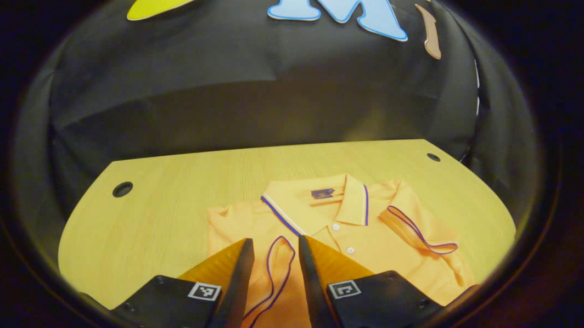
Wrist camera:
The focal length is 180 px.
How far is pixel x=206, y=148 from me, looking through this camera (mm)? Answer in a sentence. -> Pixel x=206, y=148 sits 396 millimeters from the camera.
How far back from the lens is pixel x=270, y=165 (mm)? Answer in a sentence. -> The estimated depth of pixel x=270, y=165 from the camera is 343 millimeters.
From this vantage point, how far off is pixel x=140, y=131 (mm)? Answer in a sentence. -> Pixel x=140, y=131 appears at a camera distance of 317 millimeters.
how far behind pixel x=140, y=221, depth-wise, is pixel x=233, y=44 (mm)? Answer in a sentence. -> In this image, pixel x=233, y=44 is behind pixel x=140, y=221 by roughly 95 millimeters.
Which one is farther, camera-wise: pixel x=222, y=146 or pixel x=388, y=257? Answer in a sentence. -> Comparing pixel x=222, y=146 with pixel x=388, y=257, the object at greater depth is pixel x=222, y=146.
